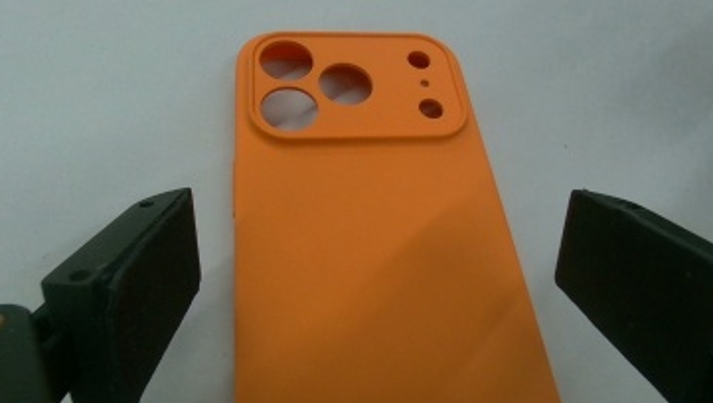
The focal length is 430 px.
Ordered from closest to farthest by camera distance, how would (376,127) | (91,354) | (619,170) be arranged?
(91,354), (376,127), (619,170)

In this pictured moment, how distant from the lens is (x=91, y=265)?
0.063 m

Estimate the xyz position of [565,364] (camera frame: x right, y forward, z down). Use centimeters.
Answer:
(5.6, 11.7, 4.4)

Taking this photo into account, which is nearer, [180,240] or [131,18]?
[180,240]

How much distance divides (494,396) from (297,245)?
0.058 m

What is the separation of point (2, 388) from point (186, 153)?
0.090 m

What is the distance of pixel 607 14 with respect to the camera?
19.1 centimetres

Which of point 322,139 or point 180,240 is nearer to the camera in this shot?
point 180,240

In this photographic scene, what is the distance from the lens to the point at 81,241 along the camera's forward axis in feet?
0.369

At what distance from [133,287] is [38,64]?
116 mm

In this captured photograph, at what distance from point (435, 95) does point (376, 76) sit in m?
0.020

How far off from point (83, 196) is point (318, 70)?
0.079 meters

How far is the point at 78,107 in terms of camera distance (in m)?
0.132

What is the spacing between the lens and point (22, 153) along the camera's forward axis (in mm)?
122

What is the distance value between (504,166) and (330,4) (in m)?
0.093

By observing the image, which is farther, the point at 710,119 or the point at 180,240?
the point at 710,119

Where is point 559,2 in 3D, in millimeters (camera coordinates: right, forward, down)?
(88, 191, -86)

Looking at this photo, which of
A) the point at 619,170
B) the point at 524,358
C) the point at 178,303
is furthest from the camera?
the point at 619,170

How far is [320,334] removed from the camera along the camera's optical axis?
10.0cm

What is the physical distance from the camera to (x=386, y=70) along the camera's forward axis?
13.9cm

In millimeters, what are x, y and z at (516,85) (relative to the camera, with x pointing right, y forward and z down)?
(60, 164, -43)

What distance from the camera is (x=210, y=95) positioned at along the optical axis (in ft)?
0.464

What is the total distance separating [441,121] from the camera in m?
0.132
